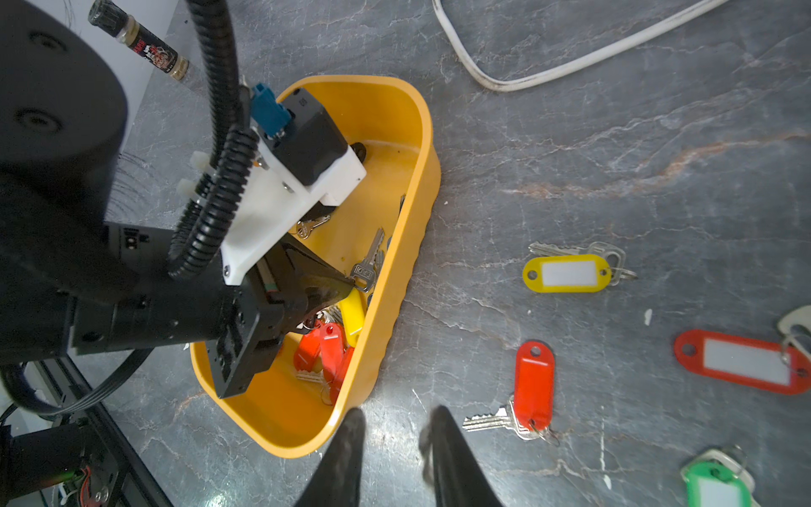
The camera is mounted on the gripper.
| the yellow tag seen at (567, 272) sideways distance from gripper (cm; use signs: + is right) | +11 |
| end effector to the yellow tag seen at (567, 272) axial (cm) | 10 |
| the green tag seen at (713, 485) above/below tool axis (wrist cam) (cm; positive means down) | +7 |
| side offset the green tag seen at (713, 485) (cm; positive means right) | +15 |
| left or right the silver key seen at (364, 273) | left |
